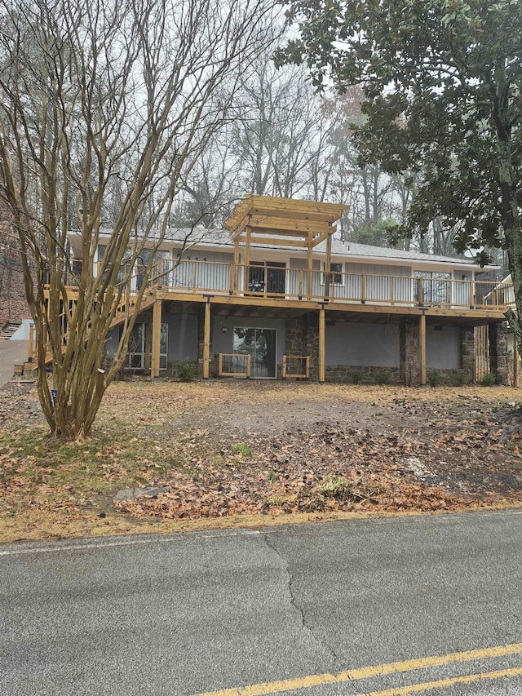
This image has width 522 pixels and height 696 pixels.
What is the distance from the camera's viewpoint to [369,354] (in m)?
18.4

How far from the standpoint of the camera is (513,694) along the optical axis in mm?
2275

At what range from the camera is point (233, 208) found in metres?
15.9

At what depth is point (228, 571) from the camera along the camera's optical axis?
3576 millimetres

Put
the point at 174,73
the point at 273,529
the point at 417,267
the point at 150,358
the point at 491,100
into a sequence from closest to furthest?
1. the point at 273,529
2. the point at 174,73
3. the point at 491,100
4. the point at 150,358
5. the point at 417,267

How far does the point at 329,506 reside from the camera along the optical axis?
17.7 feet

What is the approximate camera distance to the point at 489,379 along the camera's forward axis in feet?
58.5

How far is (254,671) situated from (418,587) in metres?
1.46

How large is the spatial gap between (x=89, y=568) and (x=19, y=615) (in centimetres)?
73

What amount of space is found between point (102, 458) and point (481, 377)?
16.4 metres

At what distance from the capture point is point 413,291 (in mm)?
18453

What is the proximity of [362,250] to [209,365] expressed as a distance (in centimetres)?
814

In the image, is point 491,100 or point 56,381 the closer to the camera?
point 56,381

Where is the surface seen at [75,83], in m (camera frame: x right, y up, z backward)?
(-2.55, 3.63, -6.76)

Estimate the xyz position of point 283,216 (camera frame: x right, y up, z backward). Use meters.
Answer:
(0.72, 4.19, -15.68)

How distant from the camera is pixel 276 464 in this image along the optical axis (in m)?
6.63

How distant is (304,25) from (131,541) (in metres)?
8.26

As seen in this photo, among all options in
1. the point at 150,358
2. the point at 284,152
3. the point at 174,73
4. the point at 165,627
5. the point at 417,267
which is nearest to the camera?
the point at 165,627

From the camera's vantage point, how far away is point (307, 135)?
26297mm

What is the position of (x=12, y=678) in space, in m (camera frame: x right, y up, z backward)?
(-1.16, -1.54, -2.30)

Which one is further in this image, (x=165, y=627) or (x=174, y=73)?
(x=174, y=73)

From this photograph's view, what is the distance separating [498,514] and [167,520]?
11.3 feet
